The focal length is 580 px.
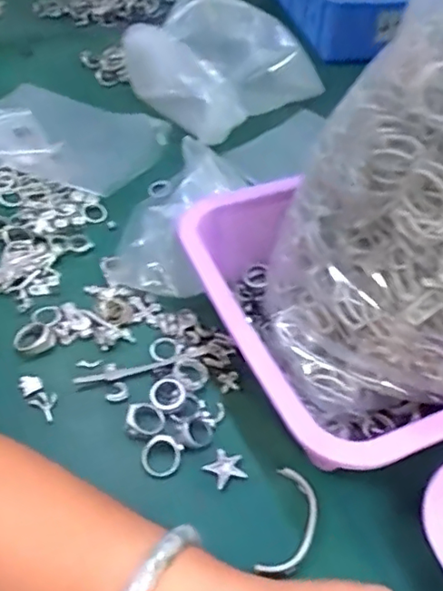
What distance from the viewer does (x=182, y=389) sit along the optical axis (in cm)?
40.1

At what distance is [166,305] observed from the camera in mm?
451

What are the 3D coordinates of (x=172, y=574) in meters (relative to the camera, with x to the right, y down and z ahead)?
(-0.022, 0.122, 0.258)

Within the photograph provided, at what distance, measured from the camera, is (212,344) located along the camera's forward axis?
0.43m

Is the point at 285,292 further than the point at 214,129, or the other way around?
the point at 214,129

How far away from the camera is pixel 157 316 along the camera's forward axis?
17.54 inches

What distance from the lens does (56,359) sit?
415 millimetres

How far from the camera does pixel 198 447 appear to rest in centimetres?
37.5

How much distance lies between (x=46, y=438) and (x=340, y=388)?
7.52 inches

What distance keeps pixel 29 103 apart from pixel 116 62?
12.4 centimetres

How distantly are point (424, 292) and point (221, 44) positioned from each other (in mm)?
452

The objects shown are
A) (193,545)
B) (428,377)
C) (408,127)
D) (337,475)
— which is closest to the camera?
(408,127)

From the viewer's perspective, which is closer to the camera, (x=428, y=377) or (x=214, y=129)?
(x=428, y=377)

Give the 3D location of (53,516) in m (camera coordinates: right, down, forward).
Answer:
(-0.080, 0.105, 0.279)

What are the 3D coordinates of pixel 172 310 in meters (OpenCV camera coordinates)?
(-0.038, 0.012, 0.448)

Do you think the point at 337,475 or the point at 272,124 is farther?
the point at 272,124

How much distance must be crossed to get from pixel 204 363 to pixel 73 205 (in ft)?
0.66

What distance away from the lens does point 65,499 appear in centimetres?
28.7

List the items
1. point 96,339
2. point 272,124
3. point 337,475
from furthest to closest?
point 272,124
point 96,339
point 337,475

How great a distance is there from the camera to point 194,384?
40.5cm

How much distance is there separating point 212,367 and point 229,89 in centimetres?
28.6

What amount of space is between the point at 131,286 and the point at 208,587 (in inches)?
9.99

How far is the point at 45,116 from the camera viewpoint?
598 millimetres
